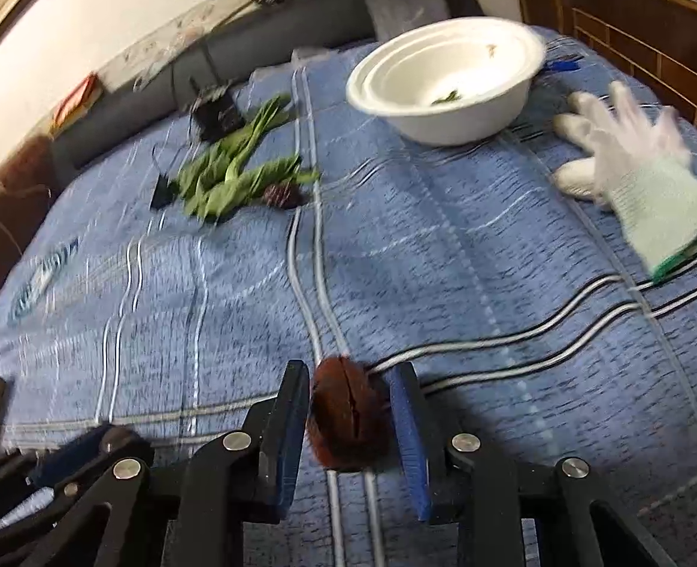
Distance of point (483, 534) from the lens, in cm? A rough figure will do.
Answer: approximately 5 centimetres
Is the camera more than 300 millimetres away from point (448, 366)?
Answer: no
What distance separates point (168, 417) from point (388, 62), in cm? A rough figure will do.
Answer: approximately 30 centimetres
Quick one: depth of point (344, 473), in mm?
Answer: approximately 128 millimetres
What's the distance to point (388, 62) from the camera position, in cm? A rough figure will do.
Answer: approximately 26 centimetres
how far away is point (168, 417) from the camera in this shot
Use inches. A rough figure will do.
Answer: approximately 7 inches
